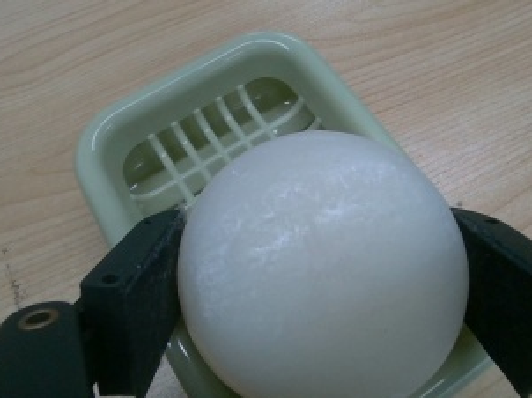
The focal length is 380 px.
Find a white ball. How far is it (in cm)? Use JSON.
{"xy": [325, 272], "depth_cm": 6.8}
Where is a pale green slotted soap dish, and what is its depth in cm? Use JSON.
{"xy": [259, 92], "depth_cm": 13.7}
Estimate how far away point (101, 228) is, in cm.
10.8
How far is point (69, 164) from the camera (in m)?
0.149
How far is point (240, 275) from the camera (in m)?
0.071
